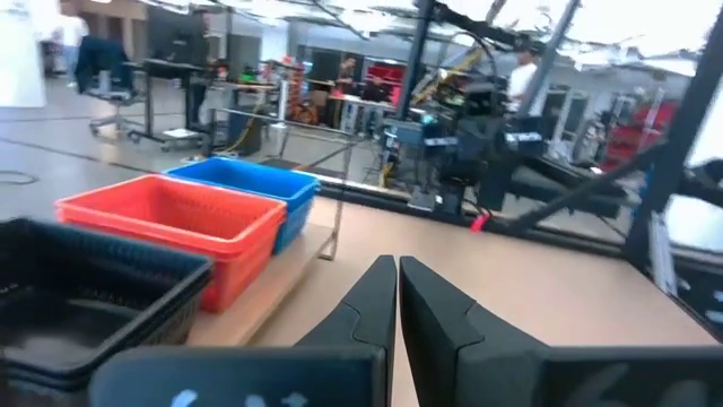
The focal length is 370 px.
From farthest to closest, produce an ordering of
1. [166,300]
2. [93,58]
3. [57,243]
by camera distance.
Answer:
[93,58] → [57,243] → [166,300]

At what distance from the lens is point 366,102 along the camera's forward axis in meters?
3.948

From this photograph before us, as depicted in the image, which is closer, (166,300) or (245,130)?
(166,300)

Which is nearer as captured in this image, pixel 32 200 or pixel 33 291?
pixel 33 291

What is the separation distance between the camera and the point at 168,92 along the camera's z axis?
3.745m

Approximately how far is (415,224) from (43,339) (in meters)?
0.564

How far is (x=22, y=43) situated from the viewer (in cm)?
354.2

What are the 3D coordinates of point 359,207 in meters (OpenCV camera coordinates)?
(-0.010, 0.001, 0.756)

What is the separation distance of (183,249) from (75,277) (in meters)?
0.102

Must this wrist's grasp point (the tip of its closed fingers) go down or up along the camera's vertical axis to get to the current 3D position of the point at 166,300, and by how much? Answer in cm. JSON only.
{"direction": "down", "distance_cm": 3.8}

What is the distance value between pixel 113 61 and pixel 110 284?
4250 millimetres

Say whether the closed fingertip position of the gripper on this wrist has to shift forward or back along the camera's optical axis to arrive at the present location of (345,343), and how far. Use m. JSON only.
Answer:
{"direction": "back", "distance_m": 0.051}

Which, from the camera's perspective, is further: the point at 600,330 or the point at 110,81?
the point at 110,81

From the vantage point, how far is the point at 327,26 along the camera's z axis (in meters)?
3.969

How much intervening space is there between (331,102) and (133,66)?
2.020 meters

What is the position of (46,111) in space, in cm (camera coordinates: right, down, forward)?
(-342.0, -102.7, 389.4)

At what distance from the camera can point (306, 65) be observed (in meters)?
4.049

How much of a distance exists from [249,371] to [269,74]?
4368 millimetres

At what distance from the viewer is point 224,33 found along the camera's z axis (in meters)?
3.863

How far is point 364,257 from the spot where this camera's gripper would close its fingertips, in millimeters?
443

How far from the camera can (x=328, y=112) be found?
4.105 m

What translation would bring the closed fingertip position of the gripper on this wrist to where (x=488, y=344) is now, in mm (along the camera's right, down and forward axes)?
(10, 3, -52)

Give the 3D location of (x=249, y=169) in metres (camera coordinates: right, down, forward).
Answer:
(-0.156, -0.051, 0.494)

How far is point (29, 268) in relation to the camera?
1.016ft

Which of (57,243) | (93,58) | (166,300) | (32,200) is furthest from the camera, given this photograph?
(93,58)

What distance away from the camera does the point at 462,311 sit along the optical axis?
0.070 metres

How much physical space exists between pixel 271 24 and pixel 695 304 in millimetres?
4196
